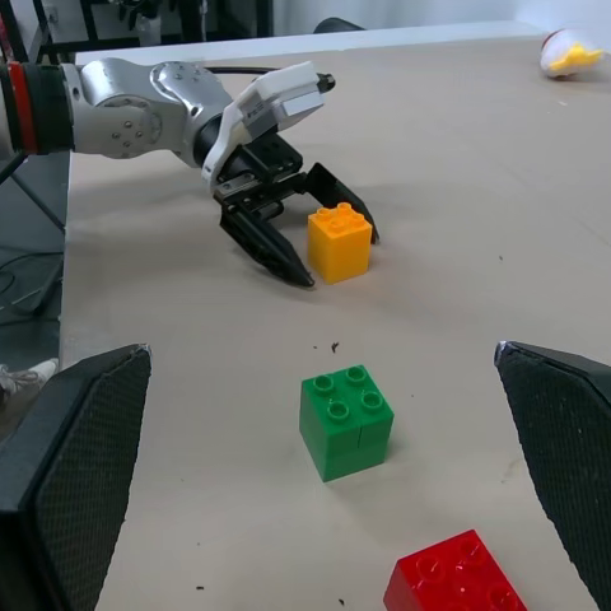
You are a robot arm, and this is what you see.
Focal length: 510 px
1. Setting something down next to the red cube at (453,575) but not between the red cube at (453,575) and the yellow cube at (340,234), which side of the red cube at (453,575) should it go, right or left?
right
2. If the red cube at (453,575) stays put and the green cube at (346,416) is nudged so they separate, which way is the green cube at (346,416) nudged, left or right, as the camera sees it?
left
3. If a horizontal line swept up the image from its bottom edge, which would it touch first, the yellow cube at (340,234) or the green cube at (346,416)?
the green cube
